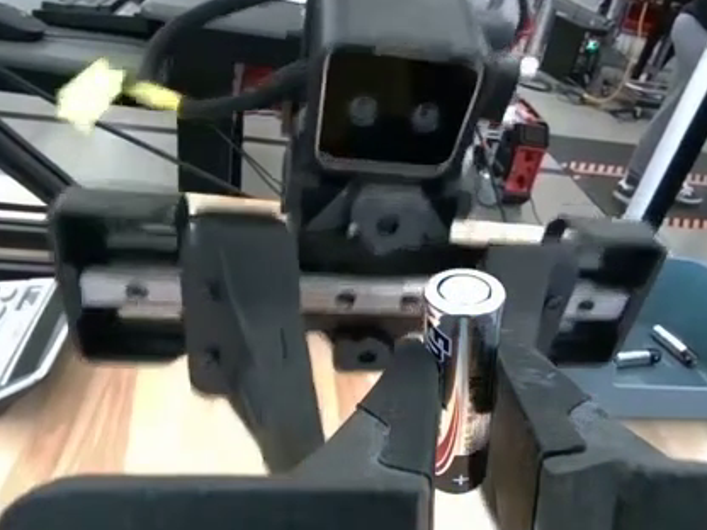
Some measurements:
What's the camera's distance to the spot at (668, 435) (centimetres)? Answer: around 42.3 centimetres
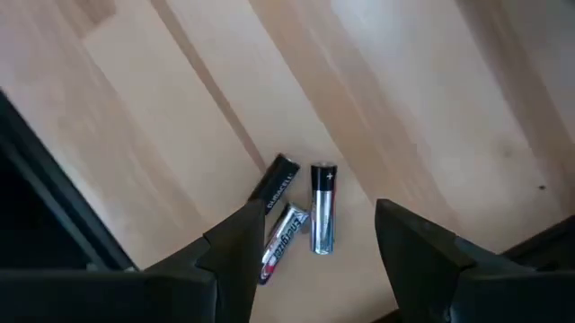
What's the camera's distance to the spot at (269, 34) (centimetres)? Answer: around 15.1 centimetres
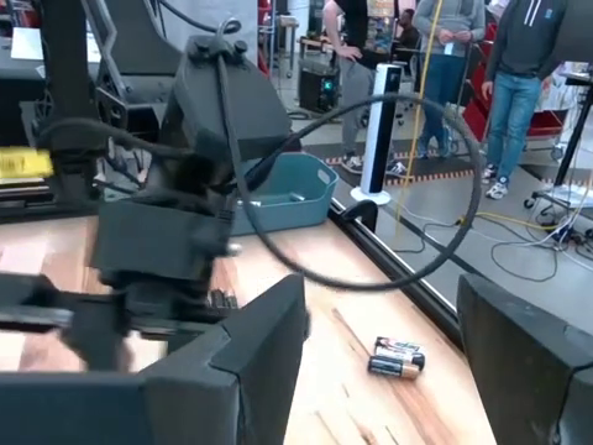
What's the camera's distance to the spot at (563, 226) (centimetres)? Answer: around 251.3 centimetres
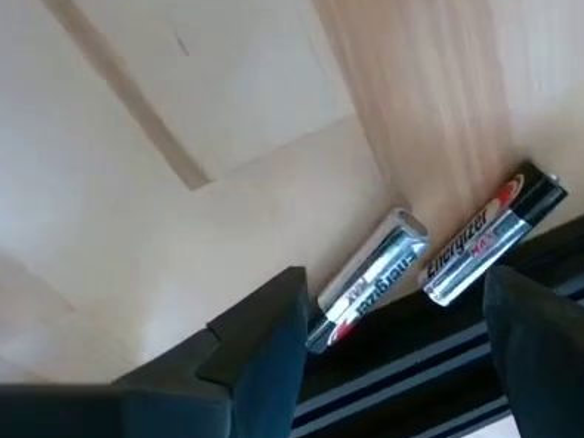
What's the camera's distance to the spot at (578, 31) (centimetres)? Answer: around 10.3 centimetres
